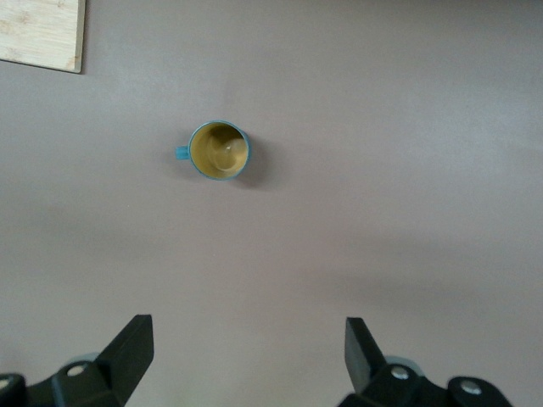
Question: Please say whether the handle located at (x=181, y=152) lies to the right of the robot's hand.
A: Yes
B: No
Answer: B: No

Question: Figure out the three-component gripper-frame offset to the cup located at (x=217, y=150).
A: 8 cm right / 10 cm up / 39 cm forward
B: 8 cm left / 10 cm down / 39 cm forward
C: 8 cm left / 10 cm up / 39 cm forward
D: 8 cm right / 10 cm down / 39 cm forward
Answer: C: 8 cm left / 10 cm up / 39 cm forward

Question: Tell me whether the hand should shift up or down, as the wrist camera sees it, to point at the handle located at (x=181, y=152).
A: up
B: down
Answer: A: up

Question: Estimate how much forward motion is left before the fingertips come level with the handle located at (x=181, y=152).
A: 72 cm
B: 9 cm
C: 35 cm
D: 17 cm
Answer: C: 35 cm

